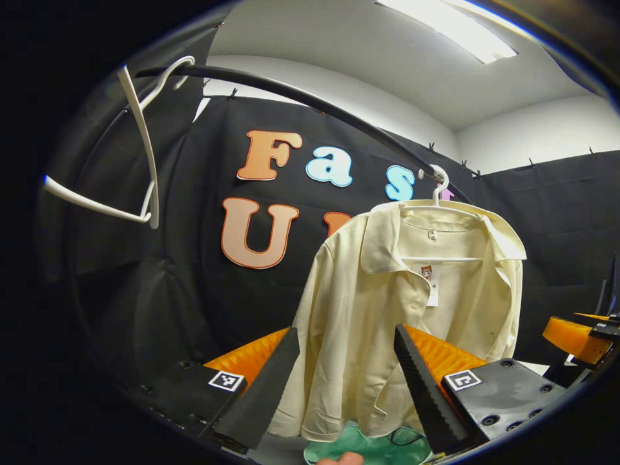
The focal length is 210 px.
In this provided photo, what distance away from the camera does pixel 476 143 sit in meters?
1.48

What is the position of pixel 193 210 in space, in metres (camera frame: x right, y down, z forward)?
(-0.532, -0.109, 0.825)

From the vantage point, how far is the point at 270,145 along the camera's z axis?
36.59 inches

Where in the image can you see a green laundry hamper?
[367, 449]

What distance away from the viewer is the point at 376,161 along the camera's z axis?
0.95 metres

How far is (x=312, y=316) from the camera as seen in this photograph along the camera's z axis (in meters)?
0.32

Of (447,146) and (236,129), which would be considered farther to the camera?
(447,146)

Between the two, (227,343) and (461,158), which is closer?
(227,343)

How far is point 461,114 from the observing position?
1.48 metres

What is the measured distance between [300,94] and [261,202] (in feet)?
2.34

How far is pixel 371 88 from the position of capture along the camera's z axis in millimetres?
1404

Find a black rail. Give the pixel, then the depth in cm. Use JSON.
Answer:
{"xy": [296, 97], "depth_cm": 19.4}

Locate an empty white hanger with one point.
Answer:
[150, 157]

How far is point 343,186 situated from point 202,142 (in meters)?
0.77

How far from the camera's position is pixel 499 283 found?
0.672ft

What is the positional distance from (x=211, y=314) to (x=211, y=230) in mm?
417

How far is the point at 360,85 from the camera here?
1356 millimetres

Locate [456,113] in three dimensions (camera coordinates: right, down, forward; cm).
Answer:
(154.7, -155.9, 149.5)

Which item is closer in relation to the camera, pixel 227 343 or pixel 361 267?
pixel 361 267

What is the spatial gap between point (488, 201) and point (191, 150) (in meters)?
1.88

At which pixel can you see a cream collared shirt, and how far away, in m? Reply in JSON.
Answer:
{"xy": [411, 309], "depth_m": 0.244}
